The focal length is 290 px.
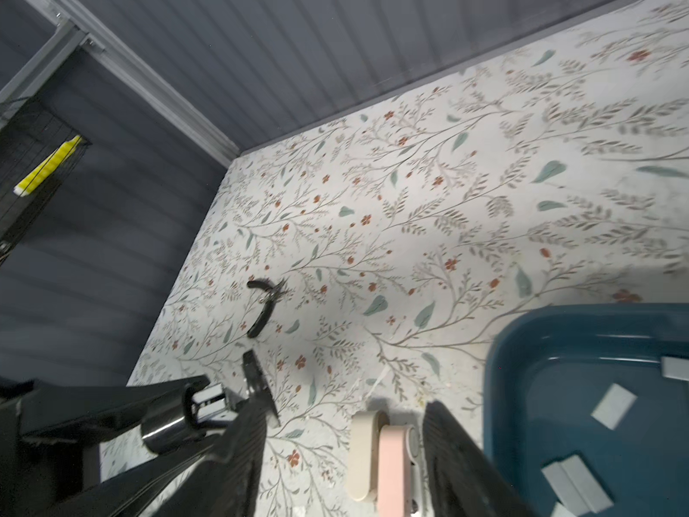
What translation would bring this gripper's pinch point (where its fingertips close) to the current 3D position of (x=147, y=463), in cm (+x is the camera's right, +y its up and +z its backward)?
(-9.7, -4.7, -5.1)

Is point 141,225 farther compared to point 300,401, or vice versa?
point 141,225

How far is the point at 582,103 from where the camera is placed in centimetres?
30.5

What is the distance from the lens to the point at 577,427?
0.206 m

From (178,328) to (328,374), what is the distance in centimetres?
39.4

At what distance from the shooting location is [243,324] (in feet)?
1.546

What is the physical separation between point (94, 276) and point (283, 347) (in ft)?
1.589

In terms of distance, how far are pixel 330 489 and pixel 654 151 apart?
41.5cm

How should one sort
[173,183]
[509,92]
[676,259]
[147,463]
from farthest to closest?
[173,183] → [509,92] → [676,259] → [147,463]

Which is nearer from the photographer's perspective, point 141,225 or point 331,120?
point 331,120

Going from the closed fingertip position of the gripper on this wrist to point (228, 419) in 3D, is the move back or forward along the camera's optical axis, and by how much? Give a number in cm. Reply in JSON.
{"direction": "forward", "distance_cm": 7.5}

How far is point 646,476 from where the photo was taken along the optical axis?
0.181 metres

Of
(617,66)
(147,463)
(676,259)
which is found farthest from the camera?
(617,66)

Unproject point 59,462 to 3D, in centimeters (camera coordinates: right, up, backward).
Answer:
(-15.3, -10.2, -15.8)

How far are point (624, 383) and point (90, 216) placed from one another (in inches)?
32.86

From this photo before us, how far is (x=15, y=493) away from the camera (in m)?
0.127

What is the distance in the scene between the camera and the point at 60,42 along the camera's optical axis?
1.788 feet

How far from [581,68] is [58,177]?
0.732 metres

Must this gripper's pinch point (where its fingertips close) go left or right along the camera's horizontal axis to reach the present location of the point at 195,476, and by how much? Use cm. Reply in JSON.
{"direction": "left", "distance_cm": 3.2}

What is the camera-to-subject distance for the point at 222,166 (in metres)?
0.836

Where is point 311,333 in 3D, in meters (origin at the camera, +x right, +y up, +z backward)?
(-0.045, -0.092, -0.385)

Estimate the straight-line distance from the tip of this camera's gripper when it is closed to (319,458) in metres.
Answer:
0.258

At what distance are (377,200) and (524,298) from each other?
0.225 m

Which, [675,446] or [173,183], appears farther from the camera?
[173,183]

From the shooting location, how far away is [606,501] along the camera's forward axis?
0.603 feet

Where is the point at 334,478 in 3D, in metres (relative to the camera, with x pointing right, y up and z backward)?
(-0.010, -0.203, -0.290)

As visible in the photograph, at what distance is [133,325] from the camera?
0.655m
